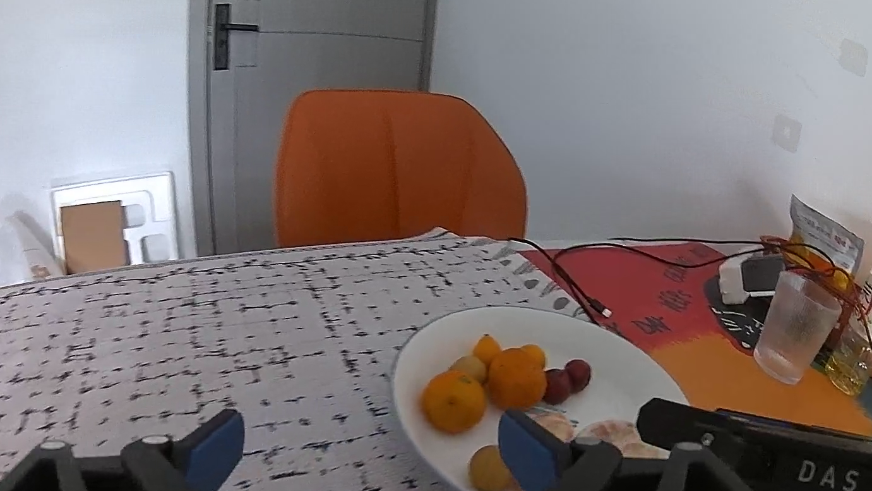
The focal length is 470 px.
Which of these two is further from the camera: the orange at (453, 402), the white plate at (629, 377)? Answer: The white plate
What gripper opening do I need for the orange at (453, 402)? Answer: 3.9cm
Find the real distance, not the image one, between the orange at (453, 402) and the white plate at (629, 377). Answer: 15.1cm
